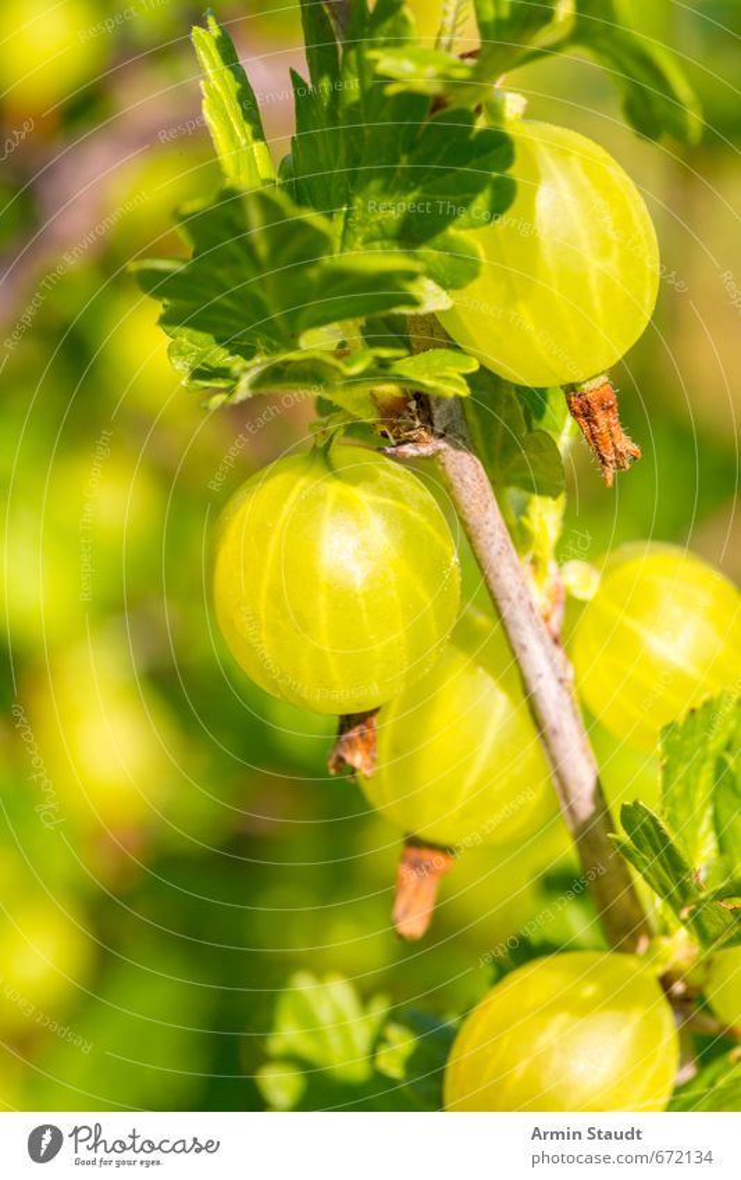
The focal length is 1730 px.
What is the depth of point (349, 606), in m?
0.12
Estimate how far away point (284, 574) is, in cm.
12.2
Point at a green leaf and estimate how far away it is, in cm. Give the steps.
Pixel: (270, 291)
Endpoints: (153, 296), (423, 274)
Size in pixels = sqrt((423 - 153)^2 + (296 - 274)^2) = 271 px
Real size: about 1.7 cm
Depth = focal length * real size / size in pixels = 1730 * 1.7 / 271 = 10.9 cm
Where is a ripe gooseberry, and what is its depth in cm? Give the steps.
Pixel: (334, 578)
Endpoints: (326, 448), (345, 712)
Size in pixels = sqrt((345 - 326)^2 + (712 - 448)^2) = 265 px
Real size: about 1.9 cm
Depth = focal length * real size / size in pixels = 1730 * 1.9 / 265 = 12.4 cm
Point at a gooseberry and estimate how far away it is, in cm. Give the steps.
Pixel: (559, 266)
Endpoints: (534, 382), (587, 141)
Size in pixels = sqrt((587 - 534)^2 + (382 - 141)^2) = 247 px
Real size: about 1.7 cm
Depth = focal length * real size / size in pixels = 1730 * 1.7 / 247 = 11.9 cm
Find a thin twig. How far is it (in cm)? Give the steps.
Pixel: (537, 670)
Endpoints: (414, 325), (637, 948)
Size in pixels = sqrt((637 - 414)^2 + (948 - 325)^2) = 662 px
Real size: about 5.2 cm
Depth = focal length * real size / size in pixels = 1730 * 5.2 / 662 = 13.6 cm
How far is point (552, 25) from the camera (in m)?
0.11
